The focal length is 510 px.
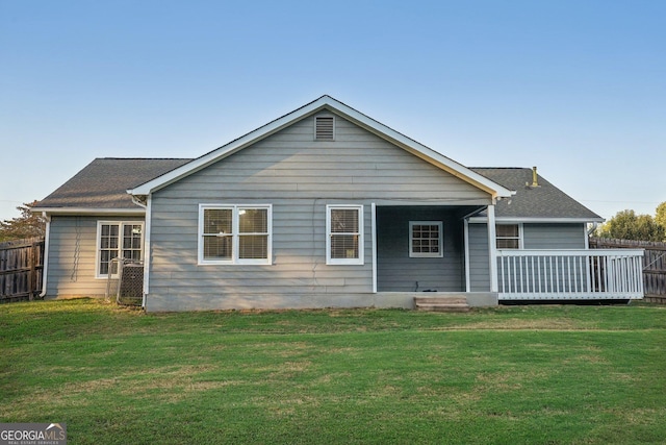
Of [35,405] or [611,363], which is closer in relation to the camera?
[35,405]

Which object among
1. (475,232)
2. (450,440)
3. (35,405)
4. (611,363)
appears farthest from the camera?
(475,232)

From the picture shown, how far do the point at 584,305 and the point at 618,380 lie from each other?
8.30m

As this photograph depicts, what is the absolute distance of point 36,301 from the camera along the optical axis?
1457cm

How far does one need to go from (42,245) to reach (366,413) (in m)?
14.4

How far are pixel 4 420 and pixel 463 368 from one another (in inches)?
197

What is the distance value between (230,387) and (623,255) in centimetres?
1172

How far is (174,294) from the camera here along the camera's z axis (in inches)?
481

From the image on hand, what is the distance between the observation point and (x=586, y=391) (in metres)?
5.54

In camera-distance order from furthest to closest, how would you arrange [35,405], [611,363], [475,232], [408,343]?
[475,232] → [408,343] → [611,363] → [35,405]

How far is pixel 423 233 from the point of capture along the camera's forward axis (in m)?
15.5

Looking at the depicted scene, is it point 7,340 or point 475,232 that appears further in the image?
point 475,232

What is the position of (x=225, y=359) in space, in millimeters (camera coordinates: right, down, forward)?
(-1504, 1903, 7094)

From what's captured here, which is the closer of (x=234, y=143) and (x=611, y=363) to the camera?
(x=611, y=363)

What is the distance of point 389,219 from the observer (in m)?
15.4

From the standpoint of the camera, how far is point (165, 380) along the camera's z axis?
19.8 ft

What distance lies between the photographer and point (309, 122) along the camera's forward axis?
12.9 metres

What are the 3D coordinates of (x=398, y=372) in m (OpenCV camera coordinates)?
(0.80, 1.84, 6.24)

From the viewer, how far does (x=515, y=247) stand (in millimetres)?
15977

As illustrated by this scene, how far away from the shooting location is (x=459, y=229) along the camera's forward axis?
612 inches

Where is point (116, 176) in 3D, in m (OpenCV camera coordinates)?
(-7.65, -1.61, 17.91)

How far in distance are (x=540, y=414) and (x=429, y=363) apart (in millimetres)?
1945

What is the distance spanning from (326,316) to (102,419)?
6.66 metres
